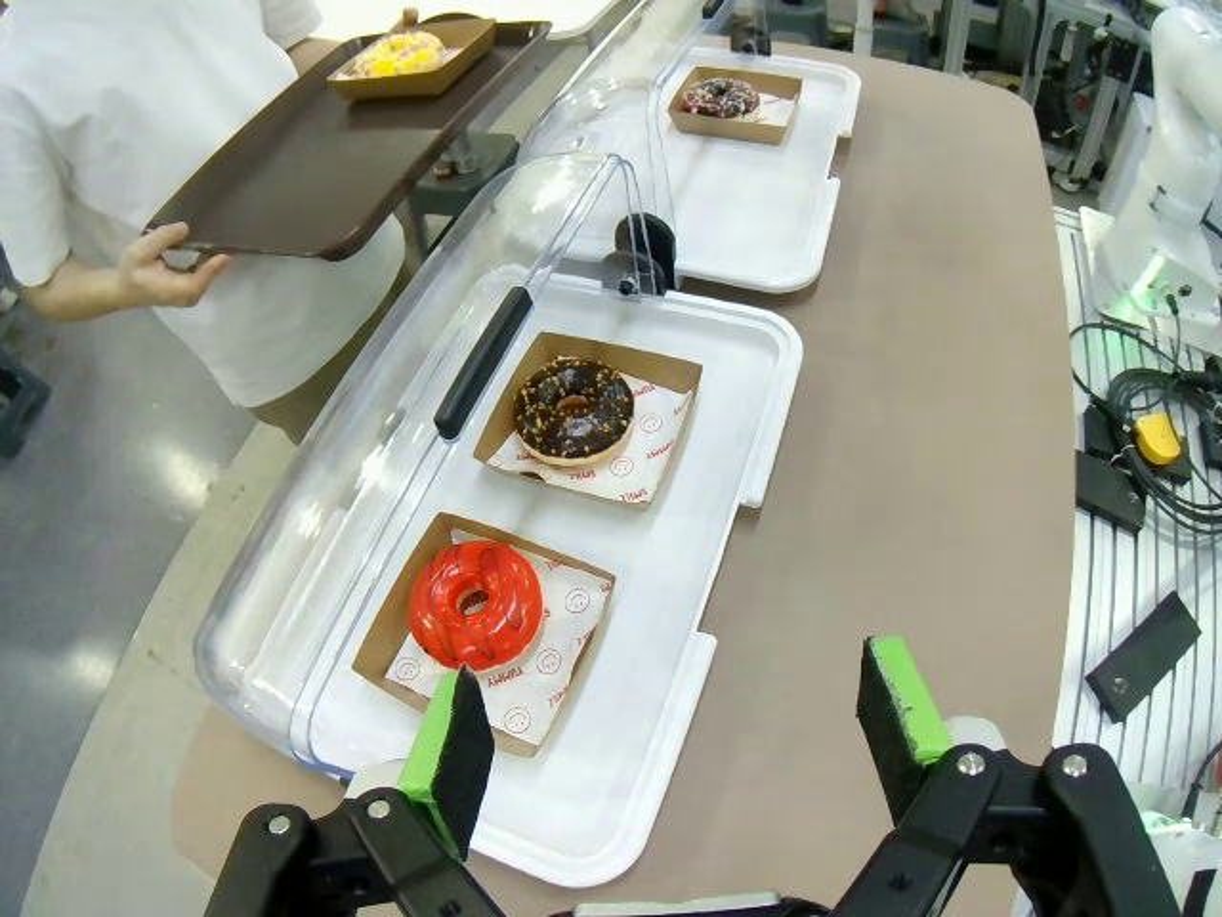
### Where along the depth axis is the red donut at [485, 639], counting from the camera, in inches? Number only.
16.9

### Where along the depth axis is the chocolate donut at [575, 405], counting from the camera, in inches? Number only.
20.7

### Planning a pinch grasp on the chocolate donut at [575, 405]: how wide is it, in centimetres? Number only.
9.1

